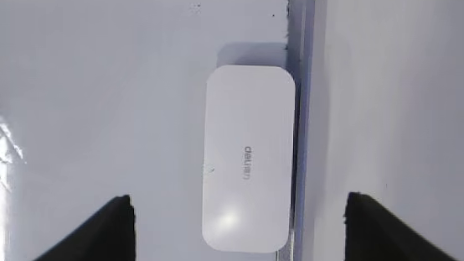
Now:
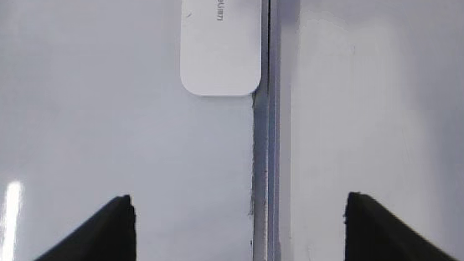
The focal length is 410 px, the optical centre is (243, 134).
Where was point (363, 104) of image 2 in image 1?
hidden
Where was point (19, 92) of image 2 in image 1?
[30, 226]
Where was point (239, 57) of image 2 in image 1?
[265, 217]
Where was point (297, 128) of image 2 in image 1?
out of view
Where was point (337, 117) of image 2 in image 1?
hidden
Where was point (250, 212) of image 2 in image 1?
out of view
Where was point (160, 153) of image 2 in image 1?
out of view
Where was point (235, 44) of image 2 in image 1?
[262, 203]
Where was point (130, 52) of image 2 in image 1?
[146, 185]
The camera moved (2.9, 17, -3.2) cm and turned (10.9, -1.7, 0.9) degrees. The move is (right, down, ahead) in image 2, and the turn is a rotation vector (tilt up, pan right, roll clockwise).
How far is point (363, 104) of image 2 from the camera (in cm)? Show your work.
In image 1: hidden, so can't triangulate
Estimated depth ≈ 33.1 cm
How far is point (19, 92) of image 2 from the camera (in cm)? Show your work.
In image 1: (30, 226)
Lens distortion: small
Without the rotation = (30, 226) rotated by (-10.9, 1.7, -0.9) degrees = (34, 314)
Disparity in y = 314 - 92 = 222 px
Pixels from centre = 314 - 134 = 180 px
Depth = (focal length · move down - pixels from centre · move ahead) / disparity = (410 · 17 - 180 · (-3.2)) / 222 = (6970 - (-576)) / 222 = 7546 / 222 = 34.0 cm
